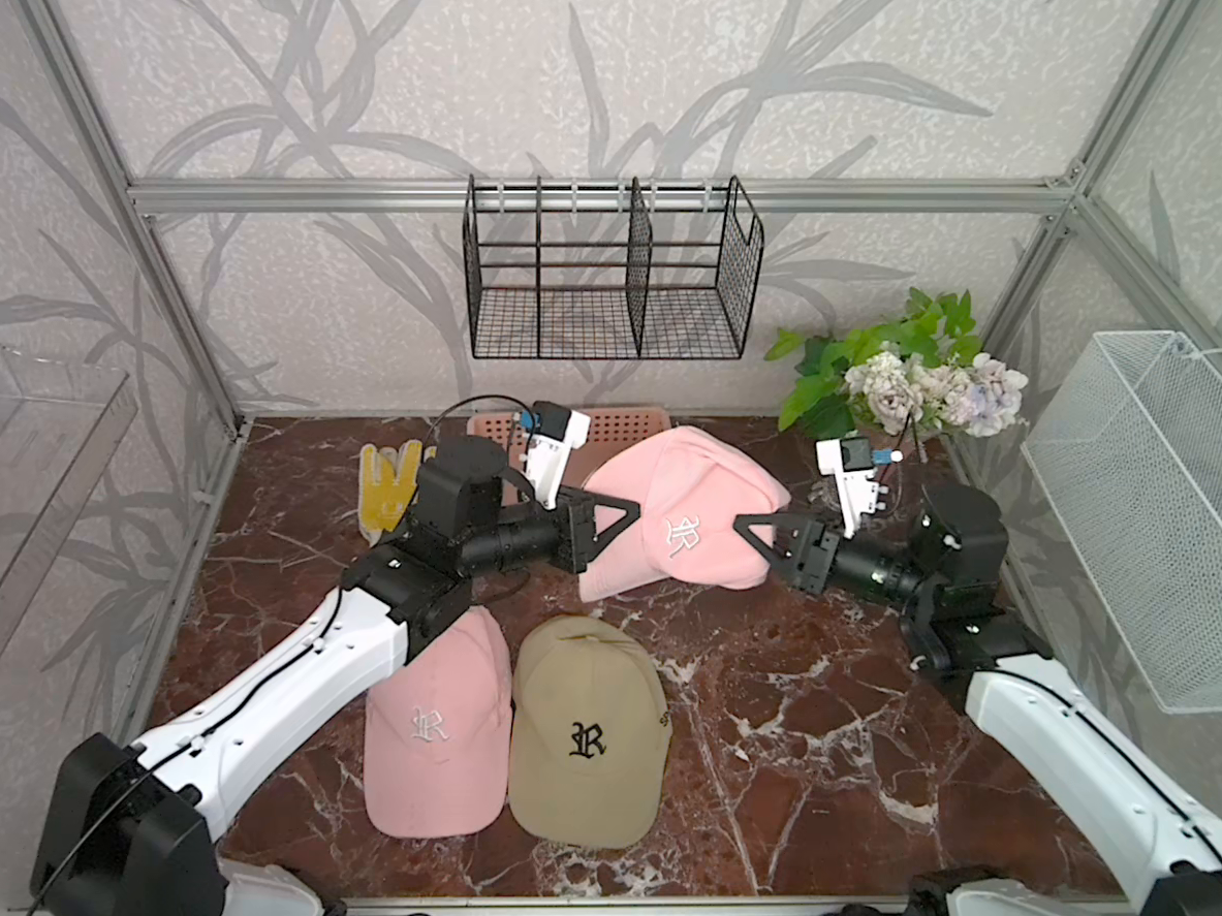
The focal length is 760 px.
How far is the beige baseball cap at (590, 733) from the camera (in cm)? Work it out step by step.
Edges: (509, 733), (671, 733)
True size ≈ 18.7 cm
Size in the image = 671 - 509 = 162 px
Depth = focal length · true size / size in the image = 760 · 18.7 / 162 = 87.7 cm
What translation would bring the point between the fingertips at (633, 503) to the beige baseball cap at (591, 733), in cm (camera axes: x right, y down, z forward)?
-3.7, 25.5, 9.9
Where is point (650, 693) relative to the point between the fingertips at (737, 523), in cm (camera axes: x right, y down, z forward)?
-7.3, 19.9, 10.8
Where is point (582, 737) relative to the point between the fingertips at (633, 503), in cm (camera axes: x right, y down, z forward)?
-4.7, 25.8, 9.5
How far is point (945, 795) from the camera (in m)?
0.856
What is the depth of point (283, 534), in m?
1.085
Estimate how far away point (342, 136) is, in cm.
92.2
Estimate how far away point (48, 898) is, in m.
0.443
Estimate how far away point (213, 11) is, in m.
0.818
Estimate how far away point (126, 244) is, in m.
0.984
